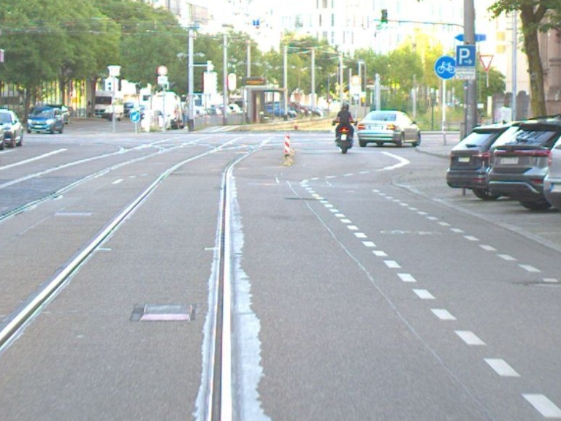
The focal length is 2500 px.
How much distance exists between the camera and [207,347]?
15.9 m

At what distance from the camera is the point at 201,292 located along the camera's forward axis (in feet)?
67.2

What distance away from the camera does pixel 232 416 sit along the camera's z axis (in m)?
12.4

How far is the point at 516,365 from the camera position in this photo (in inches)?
606

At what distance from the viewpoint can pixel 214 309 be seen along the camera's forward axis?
745 inches

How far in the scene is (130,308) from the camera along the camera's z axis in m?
18.9

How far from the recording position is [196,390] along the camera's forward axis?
44.0ft
